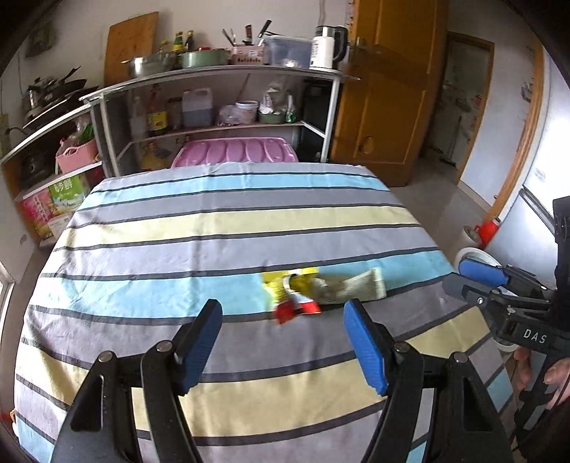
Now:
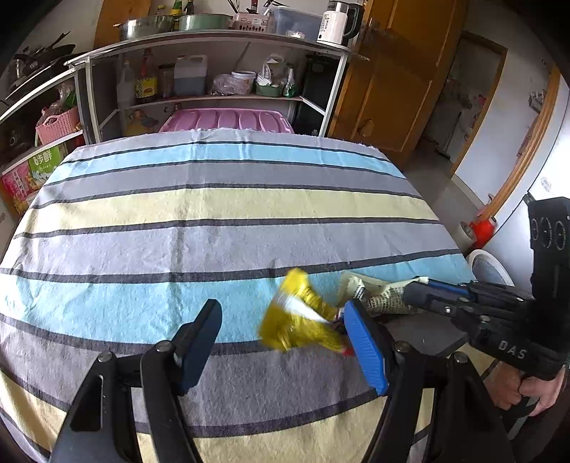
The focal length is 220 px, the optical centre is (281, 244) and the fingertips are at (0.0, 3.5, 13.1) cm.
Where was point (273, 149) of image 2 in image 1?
[269, 177]
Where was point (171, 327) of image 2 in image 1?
[191, 305]
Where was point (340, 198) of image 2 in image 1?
[322, 213]
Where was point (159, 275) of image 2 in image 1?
[183, 273]
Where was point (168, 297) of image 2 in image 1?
[189, 287]
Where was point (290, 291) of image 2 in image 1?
[275, 282]
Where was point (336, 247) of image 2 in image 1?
[314, 250]
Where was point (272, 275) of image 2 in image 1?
[264, 270]
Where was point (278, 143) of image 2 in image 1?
[274, 172]
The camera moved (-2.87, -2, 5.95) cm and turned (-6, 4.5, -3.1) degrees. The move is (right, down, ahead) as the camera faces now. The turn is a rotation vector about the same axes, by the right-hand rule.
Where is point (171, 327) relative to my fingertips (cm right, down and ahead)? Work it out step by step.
Match in image 1: (191, 305)
Lens distortion: too large to triangulate
Estimated depth ≈ 11.7 cm
Right of the camera ≈ -6.9 cm
Down from the camera ≈ 5.1 cm
From the fingertips = (right, down, depth) − fingertips = (-6.9, 5.1, 11.7) − (0.0, 3.5, 13.1) = (-6.9, 1.6, -1.4) cm
Between the fingers? no
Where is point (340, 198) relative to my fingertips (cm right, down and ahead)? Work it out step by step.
Match in image 1: (322, 213)
Lens distortion: small
Corrected for the turn = (322, 213) rotated by (6, -4.5, 3.1) degrees = (307, 191)
Shift in x = 307 − 340 = -33 px
Pixels from centre = 307 − 281 = 26 px
Depth = (focal length × move right − pixels from centre × move ahead) ÷ shift = (220 × (-2.87) − 26 × 5.95) ÷ (-33) = (-631.4 − 154.7) ÷ (-33) = -786.1 ÷ (-33) = 23.8 cm
Right of the camera ≈ 6.6 cm
Down from the camera ≈ -5.3 cm
From the fingertips = (right, down, depth) − fingertips = (6.6, -5.3, 23.8) − (0.0, 3.5, 13.1) = (6.6, -8.8, 10.7) cm
Between the fingers? no
